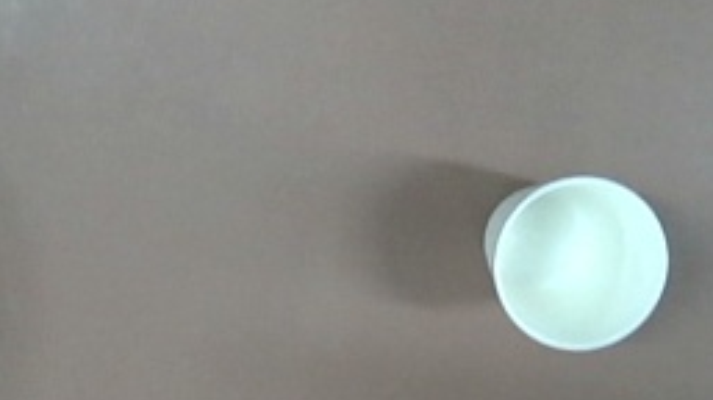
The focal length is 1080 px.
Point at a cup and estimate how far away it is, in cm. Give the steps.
Position in the image: (572, 245)
Opposite edges: (494, 285), (666, 242)
Size in the image = √((666 − 494)² + (285 − 242)²) = 177 px
Actual size ≈ 7.7 cm
Distance from the camera = focal length × actual size / size in the image = 1080 × 7.7 / 177 = 47.0 cm
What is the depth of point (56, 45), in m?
0.550
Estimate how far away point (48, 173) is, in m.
0.560
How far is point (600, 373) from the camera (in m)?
0.569
